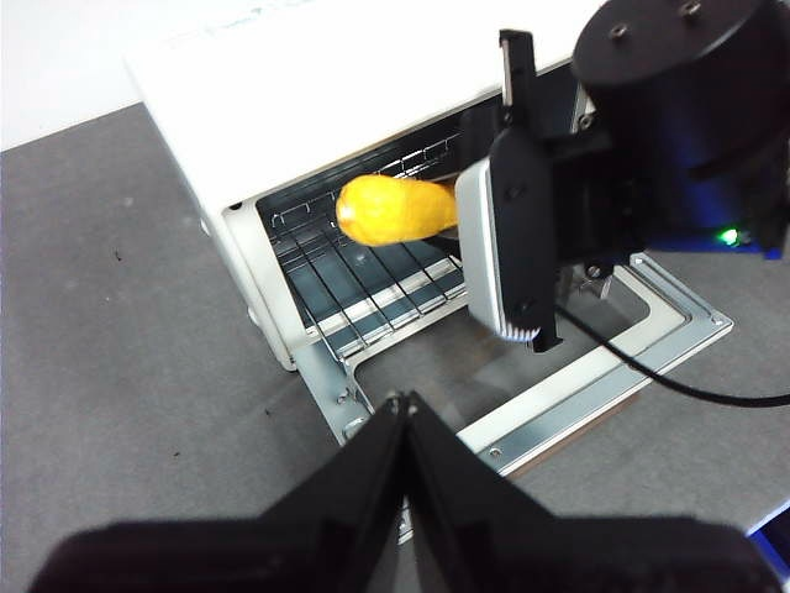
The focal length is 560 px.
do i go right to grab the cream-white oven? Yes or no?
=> No.
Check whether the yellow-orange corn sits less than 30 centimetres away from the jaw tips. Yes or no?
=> Yes.
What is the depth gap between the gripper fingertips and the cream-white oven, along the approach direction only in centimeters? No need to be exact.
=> 28 centimetres.
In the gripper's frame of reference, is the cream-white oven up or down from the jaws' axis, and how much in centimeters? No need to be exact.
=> Up: 7 centimetres.
